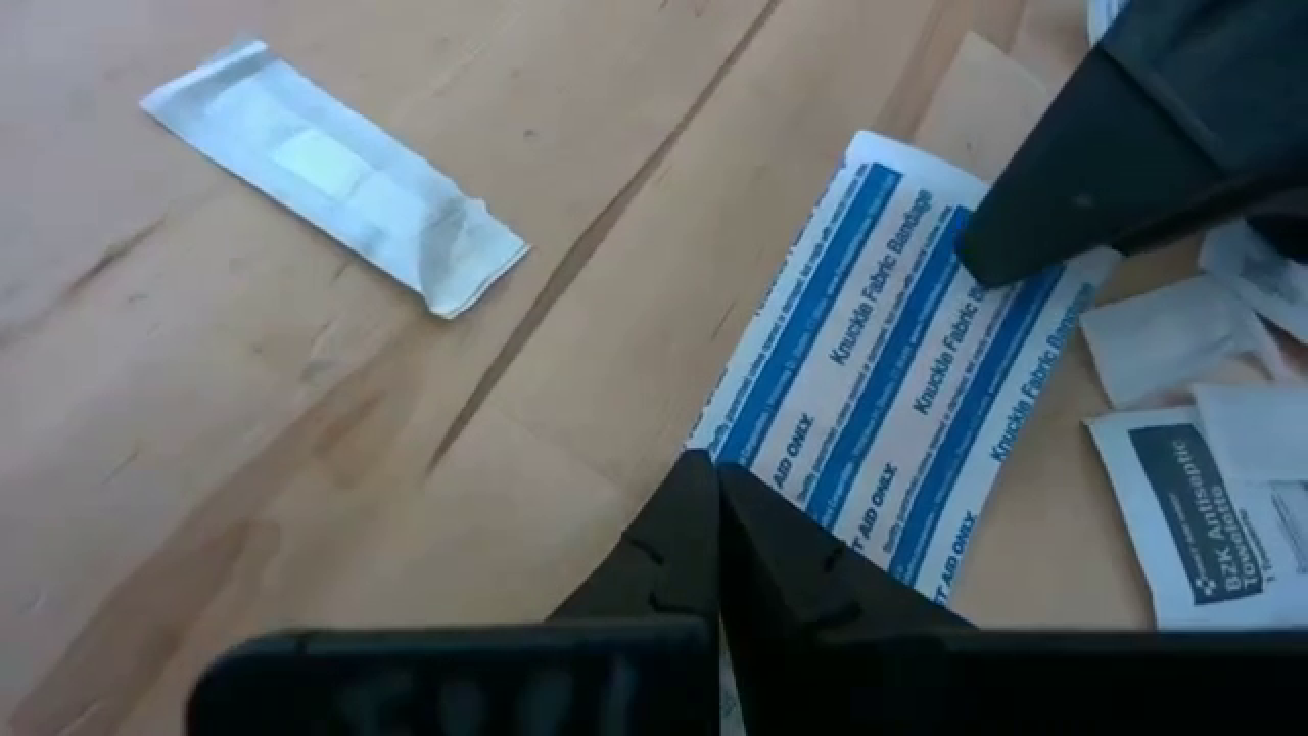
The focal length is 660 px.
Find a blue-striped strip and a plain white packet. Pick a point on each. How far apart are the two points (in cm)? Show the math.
Blue-striped strip: pixel (869, 203), depth ~ 13.8 cm
Plain white packet: pixel (242, 109), depth ~ 10.8 cm
Gap in the image plane ~ 11.3 cm
Depth gap = 13.8 - 10.8 = 3.0 cm
Total distance = sqrt(gap in the image plane**2 + depth gap**2) = sqrt(11.3**2 + 3.0**2) = 11.7 cm
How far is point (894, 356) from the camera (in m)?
0.129
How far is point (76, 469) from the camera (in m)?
0.087
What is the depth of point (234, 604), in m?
0.088
